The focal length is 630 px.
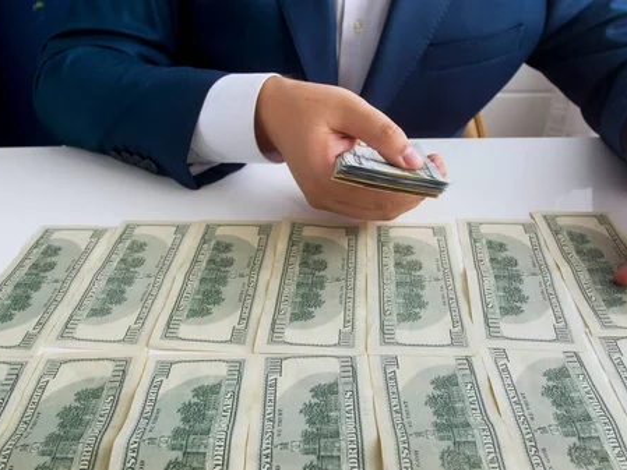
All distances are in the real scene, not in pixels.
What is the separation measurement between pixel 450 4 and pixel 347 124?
1.03ft

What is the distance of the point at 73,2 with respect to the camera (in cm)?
79

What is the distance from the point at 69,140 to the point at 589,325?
0.61 m

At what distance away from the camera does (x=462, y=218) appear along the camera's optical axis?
66 cm

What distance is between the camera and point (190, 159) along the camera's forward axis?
70 cm

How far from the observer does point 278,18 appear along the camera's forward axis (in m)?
0.79

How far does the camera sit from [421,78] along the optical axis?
86 centimetres

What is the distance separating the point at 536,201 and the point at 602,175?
0.38 ft

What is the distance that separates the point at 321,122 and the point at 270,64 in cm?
27

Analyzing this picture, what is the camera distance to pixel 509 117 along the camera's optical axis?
190 cm

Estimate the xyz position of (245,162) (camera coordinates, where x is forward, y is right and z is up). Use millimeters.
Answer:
(700, -76, 81)

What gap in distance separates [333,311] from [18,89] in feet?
3.25

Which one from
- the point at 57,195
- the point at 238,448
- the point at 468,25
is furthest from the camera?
the point at 468,25

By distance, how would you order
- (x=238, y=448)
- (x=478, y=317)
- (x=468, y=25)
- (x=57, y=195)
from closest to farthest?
(x=238, y=448) → (x=478, y=317) → (x=57, y=195) → (x=468, y=25)

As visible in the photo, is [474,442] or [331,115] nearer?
[474,442]

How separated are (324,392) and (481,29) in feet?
1.93

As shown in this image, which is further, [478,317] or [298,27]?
[298,27]

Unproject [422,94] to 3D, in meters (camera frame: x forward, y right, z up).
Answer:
(0.88, 0.15, 0.20)

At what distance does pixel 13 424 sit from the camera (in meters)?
0.42

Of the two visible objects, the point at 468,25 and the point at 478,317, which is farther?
the point at 468,25

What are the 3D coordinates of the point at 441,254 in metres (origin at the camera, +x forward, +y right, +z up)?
(0.60, 0.12, -0.02)

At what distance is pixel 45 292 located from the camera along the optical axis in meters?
0.56

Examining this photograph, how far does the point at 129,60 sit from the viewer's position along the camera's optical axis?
75 cm
